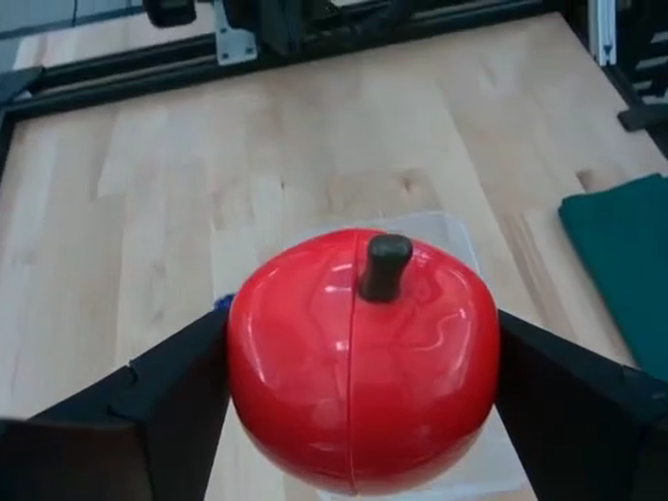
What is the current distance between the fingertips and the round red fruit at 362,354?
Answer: 33 millimeters
